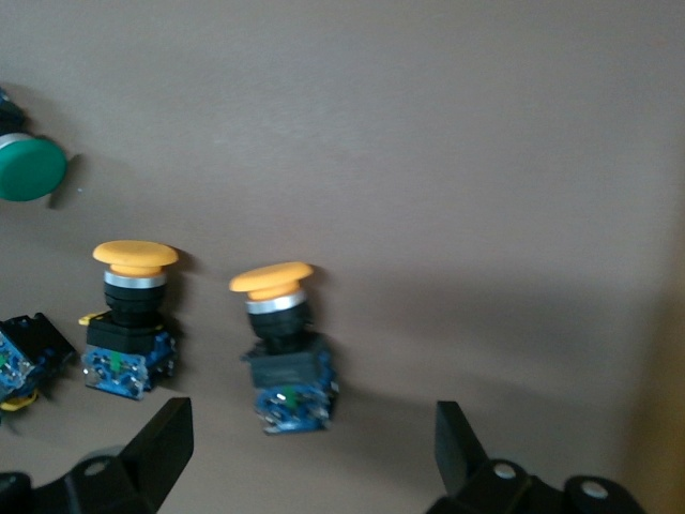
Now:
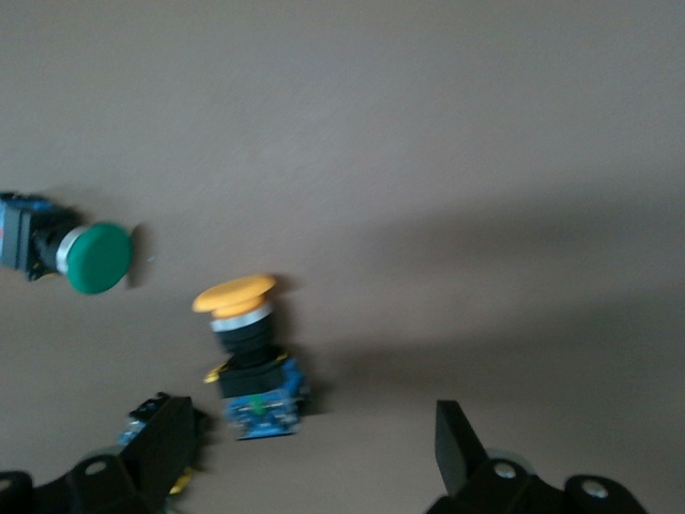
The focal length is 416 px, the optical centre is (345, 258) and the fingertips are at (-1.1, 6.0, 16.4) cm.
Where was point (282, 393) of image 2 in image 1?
[143, 360]
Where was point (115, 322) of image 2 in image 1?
[23, 232]
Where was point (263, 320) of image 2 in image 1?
[153, 289]
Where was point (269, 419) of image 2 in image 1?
[121, 378]
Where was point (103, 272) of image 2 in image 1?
[26, 183]
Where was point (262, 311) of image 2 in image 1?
[155, 280]
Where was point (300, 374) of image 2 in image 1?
[169, 349]
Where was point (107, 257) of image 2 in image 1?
[37, 172]
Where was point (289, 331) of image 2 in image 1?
[175, 306]
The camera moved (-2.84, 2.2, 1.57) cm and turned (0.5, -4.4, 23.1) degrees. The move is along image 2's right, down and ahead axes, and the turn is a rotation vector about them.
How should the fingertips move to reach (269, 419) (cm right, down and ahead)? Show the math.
In image 1: (121, 378)
Lens distortion: small
Without the rotation = (121, 378) rotated by (-0.5, 4.4, -23.1) degrees = (222, 448)
Disparity in x = 222 - 269 = -47 px
Pixels from centre = 222 - 345 = -123 px
Depth = (focal length * move right - pixels from centre * move ahead) / disparity = (416 * (-2.84) - (-123) * 1.57) / (-47) = (-1181.44 - (-193.11)) / (-47) = -988.33 / (-47) = 21.0 cm
Right of the camera = (x - centre x) * depth / focal length = (269 - 345) * 21.0 / 416 = -3.8 cm
Down from the camera = (y - centre y) * depth / focal length = (419 - 258) * 21.0 / 416 = 8.1 cm
Offset = (right, down, depth) - fingertips = (-3.8, 8.1, 21.0) - (-1.1, 6.0, 16.4) = (-2.7, 2.1, 4.6) cm
Would the fingertips close on that exact spot? no
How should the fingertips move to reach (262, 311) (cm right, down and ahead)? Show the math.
In image 1: (155, 280)
Lens distortion: small
Without the rotation = (155, 280) rotated by (-0.5, 4.4, -23.1) degrees = (215, 347)
Disparity in x = 215 - 262 = -47 px
Pixels from centre = 215 - 345 = -130 px
Depth = (focal length * move right - pixels from centre * move ahead) / disparity = (416 * (-2.84) - (-130) * 1.57) / (-47) = (-1181.44 - (-204.1)) / (-47) = -977.34 / (-47) = 20.8 cm
Right of the camera = (x - centre x) * depth / focal length = (262 - 345) * 20.8 / 416 = -4.2 cm
Down from the camera = (y - centre y) * depth / focal length = (311 - 258) * 20.8 / 416 = 2.7 cm
Offset = (right, down, depth) - fingertips = (-4.2, 2.7, 20.8) - (-1.1, 6.0, 16.4) = (-3.1, -3.3, 4.4) cm
Would the fingertips close on that exact spot? no
